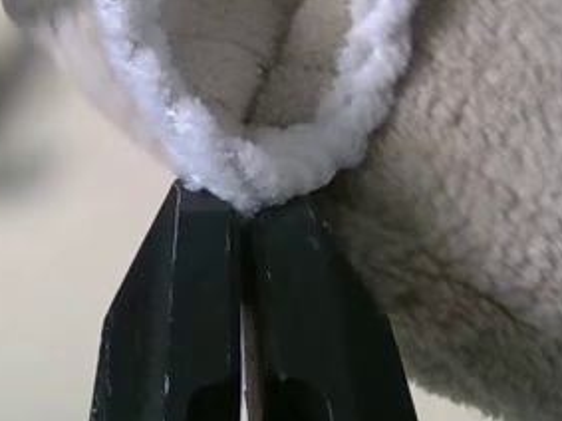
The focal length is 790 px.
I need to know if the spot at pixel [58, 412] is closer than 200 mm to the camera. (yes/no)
No

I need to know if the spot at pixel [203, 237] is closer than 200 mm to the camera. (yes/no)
Yes

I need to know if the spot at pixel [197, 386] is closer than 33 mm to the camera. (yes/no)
No

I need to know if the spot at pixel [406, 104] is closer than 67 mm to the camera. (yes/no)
No

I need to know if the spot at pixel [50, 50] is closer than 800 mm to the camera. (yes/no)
Yes

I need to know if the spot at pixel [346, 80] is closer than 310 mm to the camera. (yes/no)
Yes

